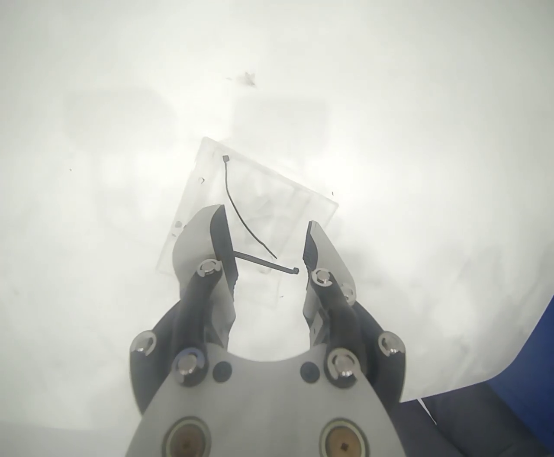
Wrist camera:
What is the distance between the camera and the point at column 337, row 114? [cm]
15.8
At what distance from the camera does the point at column 316, row 183 appear? [cm]
17.5
What's the distance between the point at column 470, row 394 and the point at column 378, row 299? [cm]
45.3
The point at column 131, row 434 from the point at column 411, row 278, distance? [cm]
42.6
